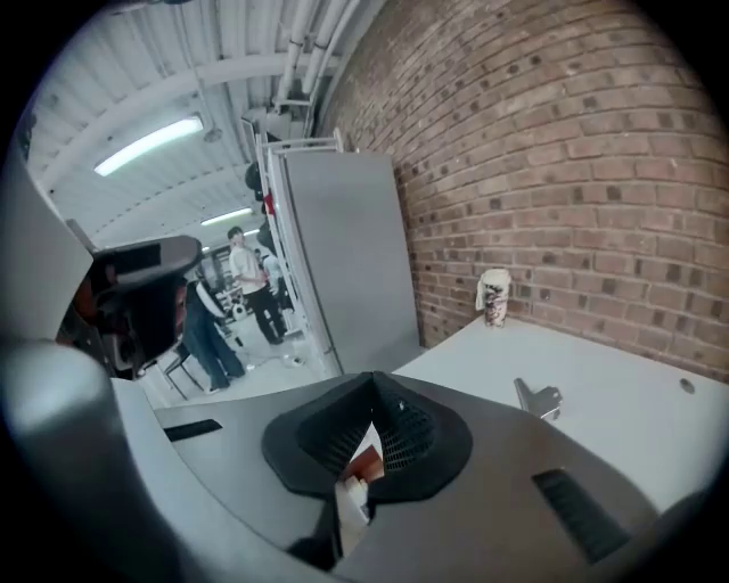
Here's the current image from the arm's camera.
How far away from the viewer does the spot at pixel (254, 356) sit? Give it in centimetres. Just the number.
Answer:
195.1
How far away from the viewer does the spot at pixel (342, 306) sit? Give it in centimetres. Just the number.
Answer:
71.8
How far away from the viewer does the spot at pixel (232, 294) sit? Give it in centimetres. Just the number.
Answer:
380.0
